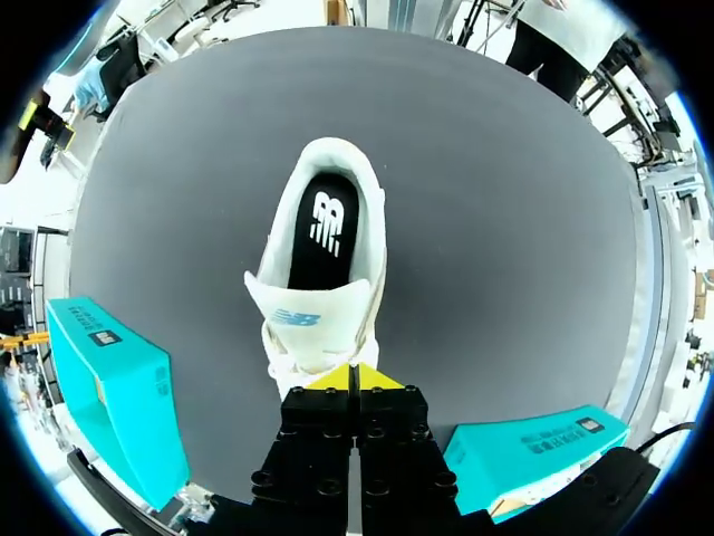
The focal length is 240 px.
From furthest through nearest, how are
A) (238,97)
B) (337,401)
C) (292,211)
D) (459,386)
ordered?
(238,97), (459,386), (292,211), (337,401)

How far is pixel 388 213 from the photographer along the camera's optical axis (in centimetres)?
25.9

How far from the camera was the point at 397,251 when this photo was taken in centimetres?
25.7

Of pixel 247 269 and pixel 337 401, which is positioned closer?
pixel 337 401

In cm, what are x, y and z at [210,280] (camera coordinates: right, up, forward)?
(-18.6, -0.9, 26.2)

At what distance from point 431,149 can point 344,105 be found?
0.13 metres

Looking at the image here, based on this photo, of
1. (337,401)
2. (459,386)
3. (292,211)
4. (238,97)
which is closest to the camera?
(337,401)

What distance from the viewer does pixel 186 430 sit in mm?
256

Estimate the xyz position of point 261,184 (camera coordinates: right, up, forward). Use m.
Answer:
(-0.117, 0.111, 0.264)

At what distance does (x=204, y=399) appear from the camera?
257mm

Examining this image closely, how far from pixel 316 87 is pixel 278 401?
0.44m

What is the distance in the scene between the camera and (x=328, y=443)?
0.200 ft

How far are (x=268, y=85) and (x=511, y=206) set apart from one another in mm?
408

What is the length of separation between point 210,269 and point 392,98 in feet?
1.11

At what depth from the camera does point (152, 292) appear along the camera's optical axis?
26.5 centimetres

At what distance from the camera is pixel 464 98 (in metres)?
0.26

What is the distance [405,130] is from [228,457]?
555mm

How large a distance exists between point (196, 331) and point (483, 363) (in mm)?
377

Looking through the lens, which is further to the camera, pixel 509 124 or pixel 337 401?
pixel 509 124

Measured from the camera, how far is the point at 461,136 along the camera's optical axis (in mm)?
260

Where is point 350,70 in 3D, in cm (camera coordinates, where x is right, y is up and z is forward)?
(-0.7, 31.7, 26.7)

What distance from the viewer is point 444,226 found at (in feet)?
0.84

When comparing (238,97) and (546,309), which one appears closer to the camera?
(546,309)
